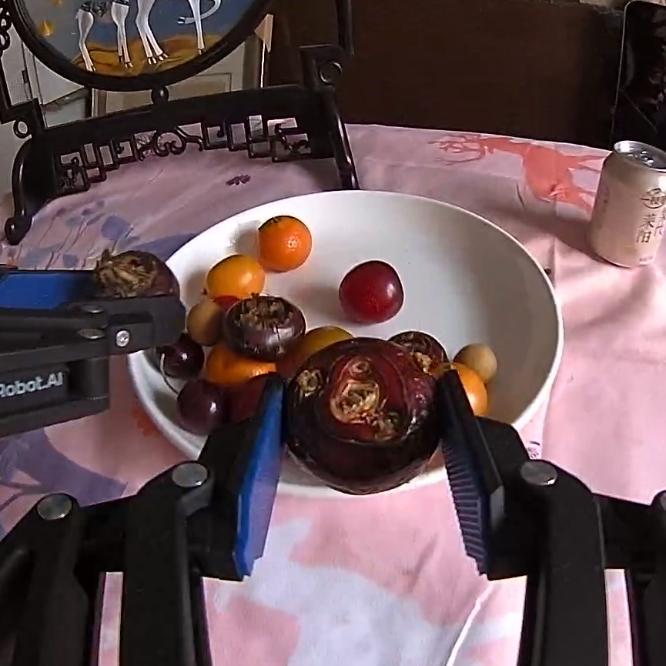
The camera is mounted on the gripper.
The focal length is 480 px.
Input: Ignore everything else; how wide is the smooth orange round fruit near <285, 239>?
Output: Approximately 1.5 inches.
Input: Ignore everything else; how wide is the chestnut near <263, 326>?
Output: Approximately 1.6 inches.
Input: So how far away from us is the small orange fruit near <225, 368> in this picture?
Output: Approximately 9.0 inches.
